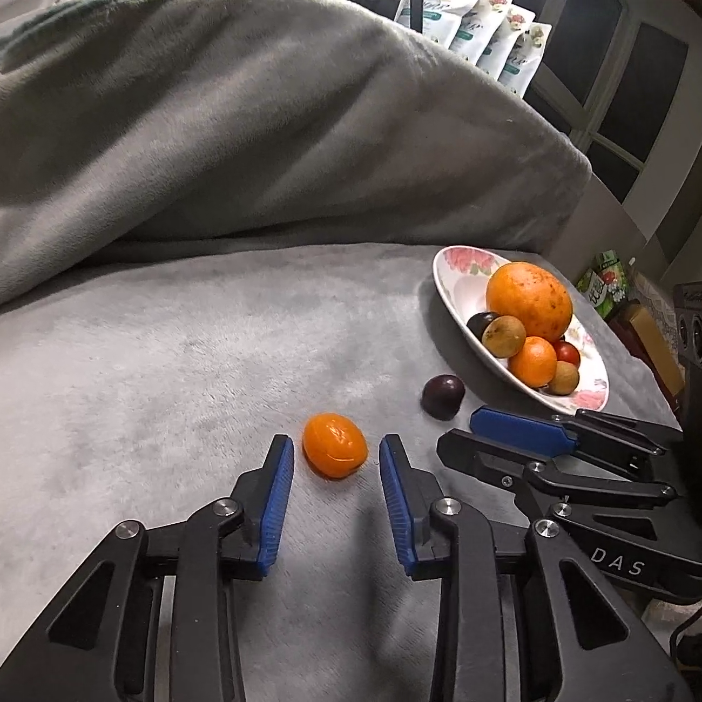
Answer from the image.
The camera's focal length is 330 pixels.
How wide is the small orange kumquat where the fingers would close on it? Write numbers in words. Three centimetres.
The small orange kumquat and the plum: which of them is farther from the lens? The plum.
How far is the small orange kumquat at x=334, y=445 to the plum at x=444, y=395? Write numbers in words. Seven centimetres.
